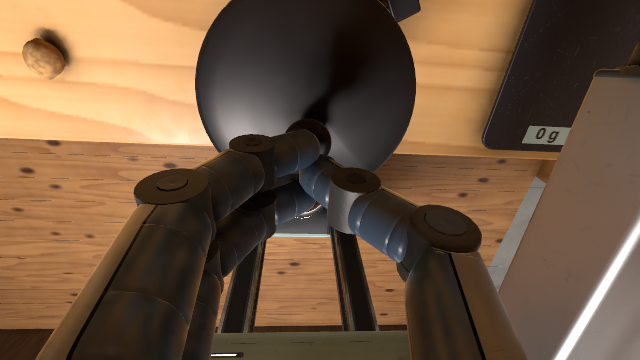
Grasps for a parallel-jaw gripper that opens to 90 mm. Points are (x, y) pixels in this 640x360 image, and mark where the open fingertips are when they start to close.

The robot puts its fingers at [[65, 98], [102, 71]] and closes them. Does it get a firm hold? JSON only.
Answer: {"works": false, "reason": "misses"}

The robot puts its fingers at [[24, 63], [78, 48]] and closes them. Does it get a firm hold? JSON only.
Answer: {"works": true}

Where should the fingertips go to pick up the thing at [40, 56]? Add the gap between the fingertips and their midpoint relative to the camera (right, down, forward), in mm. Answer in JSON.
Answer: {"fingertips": [[33, 27], [68, 85]], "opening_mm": 59, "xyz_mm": [-285, -130, 310]}

